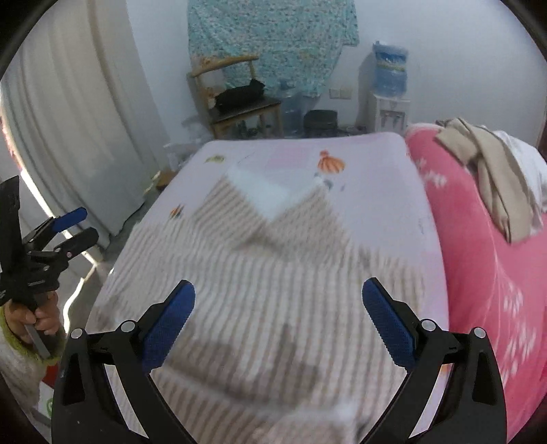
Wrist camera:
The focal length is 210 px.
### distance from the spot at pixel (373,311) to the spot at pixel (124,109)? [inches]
It's about 66.1 in.

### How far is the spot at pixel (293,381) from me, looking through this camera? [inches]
About 6.2 in from the camera.

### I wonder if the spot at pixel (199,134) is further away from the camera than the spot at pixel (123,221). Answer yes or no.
yes

